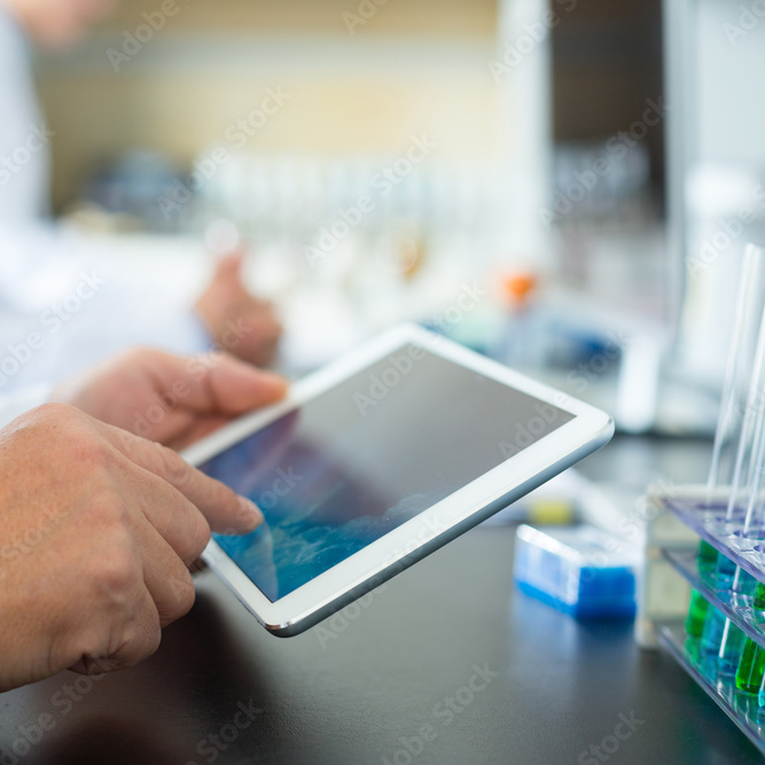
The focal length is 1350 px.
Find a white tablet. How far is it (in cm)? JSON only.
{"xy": [383, 470], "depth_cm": 61.1}
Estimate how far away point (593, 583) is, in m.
0.643
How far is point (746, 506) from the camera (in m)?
0.569
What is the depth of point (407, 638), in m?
0.625
